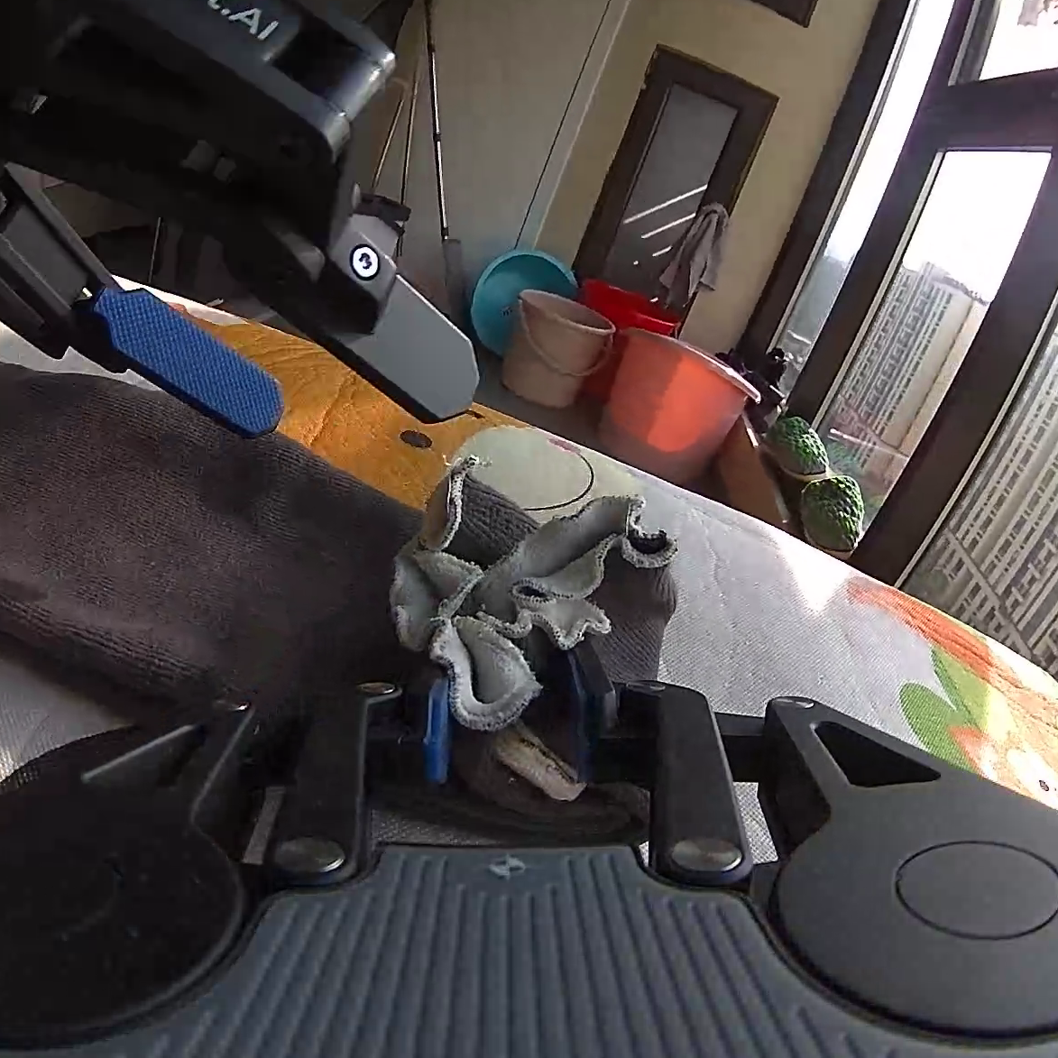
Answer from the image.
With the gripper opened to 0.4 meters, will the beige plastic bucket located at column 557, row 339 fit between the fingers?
Yes.
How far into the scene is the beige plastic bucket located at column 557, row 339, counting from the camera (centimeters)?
Close to 171.5 centimeters.
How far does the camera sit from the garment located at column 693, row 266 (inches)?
Close to 78.5 inches.
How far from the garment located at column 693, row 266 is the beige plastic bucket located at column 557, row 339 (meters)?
The distance is about 0.625 meters.
